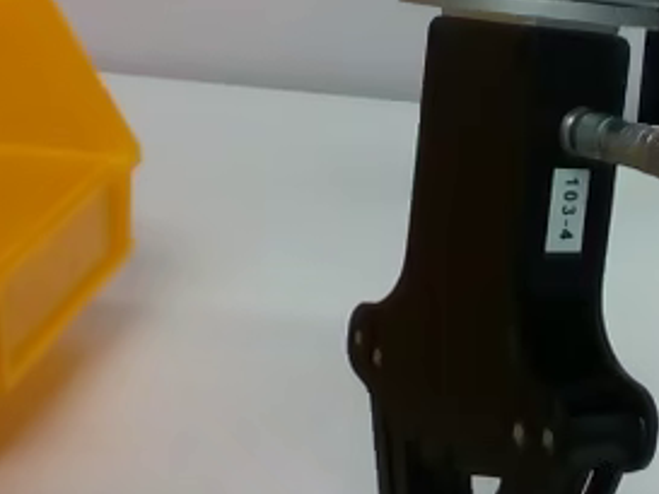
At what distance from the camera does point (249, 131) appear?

It's roughly 74.9 cm from the lens.

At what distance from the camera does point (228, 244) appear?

It's roughly 60.4 cm from the lens.

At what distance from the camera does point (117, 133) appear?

It's roughly 50.6 cm from the lens.

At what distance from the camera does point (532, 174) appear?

It's roughly 27.8 cm from the lens.

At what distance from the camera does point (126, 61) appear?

It's roughly 86.3 cm from the lens.

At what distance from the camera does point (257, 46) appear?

It's roughly 84.4 cm from the lens.

